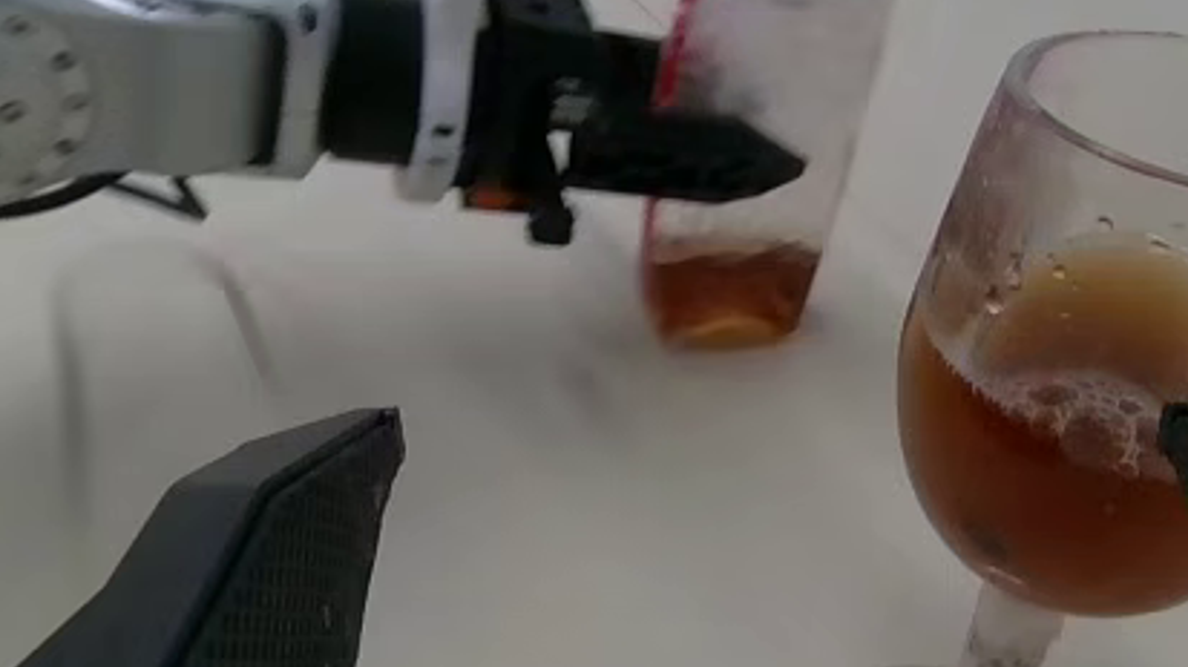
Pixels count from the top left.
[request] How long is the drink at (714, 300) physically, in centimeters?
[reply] Somewhere around 5.4 centimeters.
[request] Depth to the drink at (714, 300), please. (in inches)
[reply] 14.8 inches from the camera.
